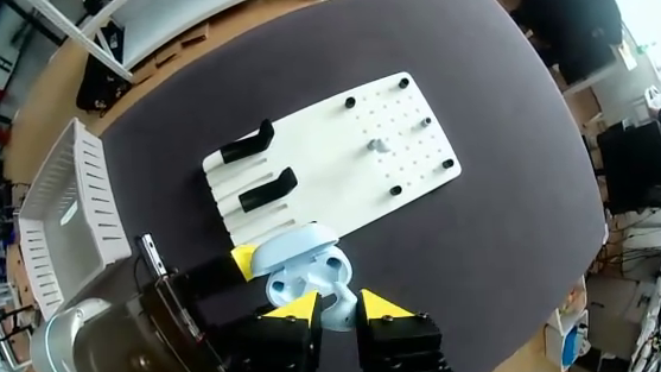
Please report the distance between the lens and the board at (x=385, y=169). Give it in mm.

294mm

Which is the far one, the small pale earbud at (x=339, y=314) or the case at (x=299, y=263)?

the case

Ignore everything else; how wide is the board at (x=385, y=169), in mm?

158mm

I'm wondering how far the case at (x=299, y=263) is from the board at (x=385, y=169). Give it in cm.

19.2cm

